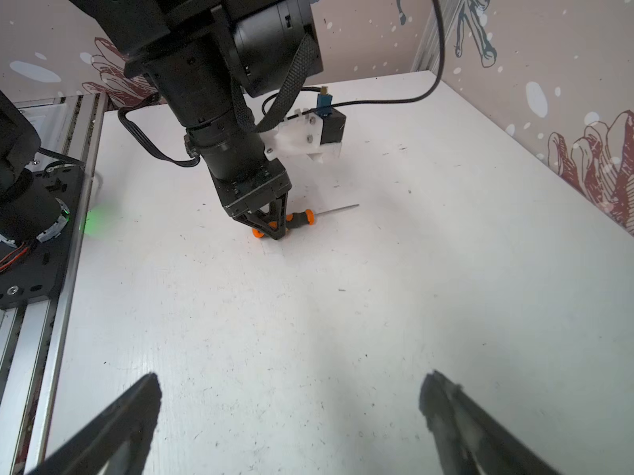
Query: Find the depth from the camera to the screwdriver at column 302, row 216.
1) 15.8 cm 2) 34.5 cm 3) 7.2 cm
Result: 2
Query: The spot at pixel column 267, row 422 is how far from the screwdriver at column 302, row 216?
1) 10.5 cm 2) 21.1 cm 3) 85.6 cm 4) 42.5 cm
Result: 2
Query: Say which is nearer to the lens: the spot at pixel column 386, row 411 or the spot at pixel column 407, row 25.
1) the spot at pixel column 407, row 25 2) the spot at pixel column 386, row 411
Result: 2
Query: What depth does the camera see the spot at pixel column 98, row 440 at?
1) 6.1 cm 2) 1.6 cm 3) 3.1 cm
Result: 1
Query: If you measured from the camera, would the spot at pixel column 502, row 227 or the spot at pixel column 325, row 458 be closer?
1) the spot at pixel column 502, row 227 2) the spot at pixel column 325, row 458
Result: 2
